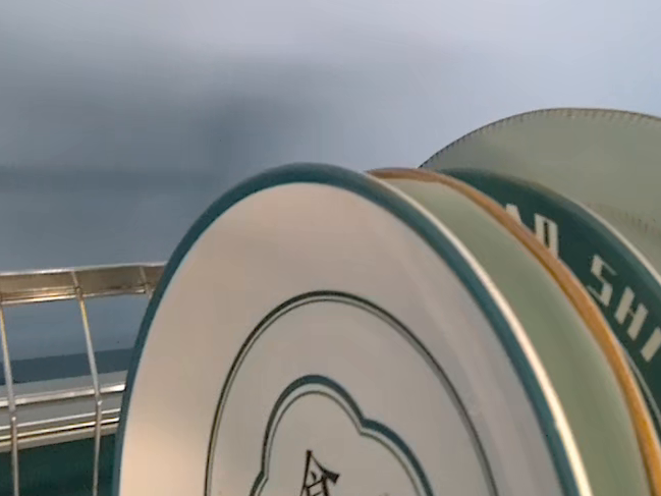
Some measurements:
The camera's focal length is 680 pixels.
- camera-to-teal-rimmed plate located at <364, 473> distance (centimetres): 16.5
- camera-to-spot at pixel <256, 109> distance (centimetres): 40.9
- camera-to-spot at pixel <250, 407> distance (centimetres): 20.2
